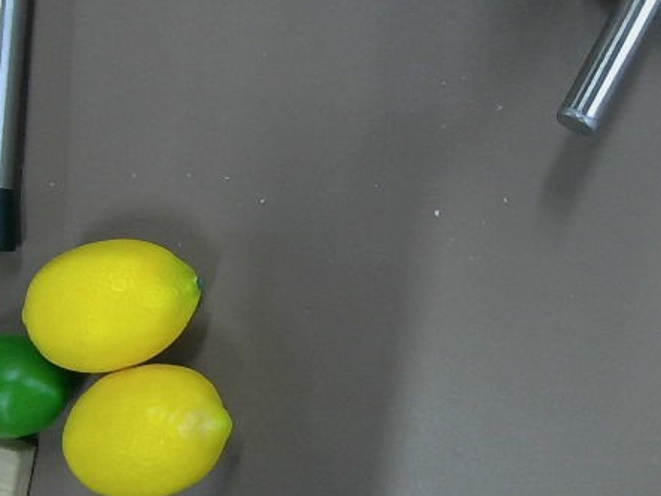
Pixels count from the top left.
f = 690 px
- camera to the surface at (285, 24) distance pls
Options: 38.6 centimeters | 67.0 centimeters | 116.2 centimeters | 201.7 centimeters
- 38.6 centimeters
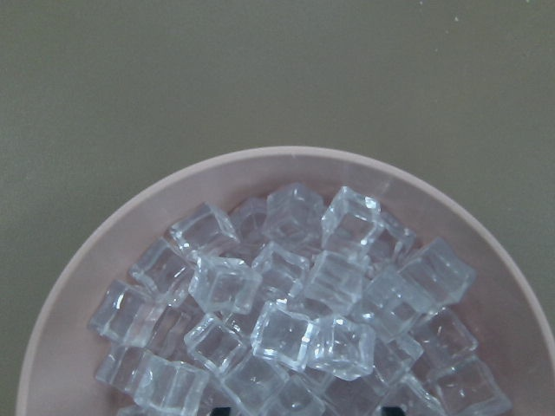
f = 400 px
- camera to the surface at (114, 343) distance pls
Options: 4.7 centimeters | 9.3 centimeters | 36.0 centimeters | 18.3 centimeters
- 18.3 centimeters
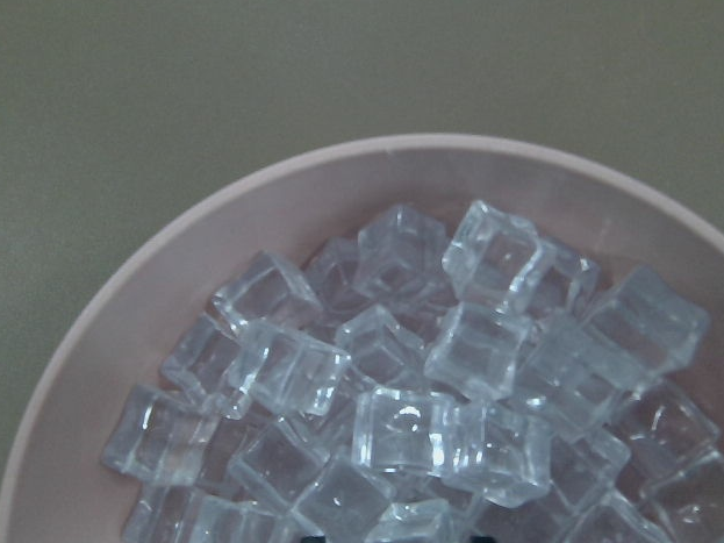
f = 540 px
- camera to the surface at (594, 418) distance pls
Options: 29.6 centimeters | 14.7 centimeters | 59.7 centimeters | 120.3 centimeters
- 14.7 centimeters
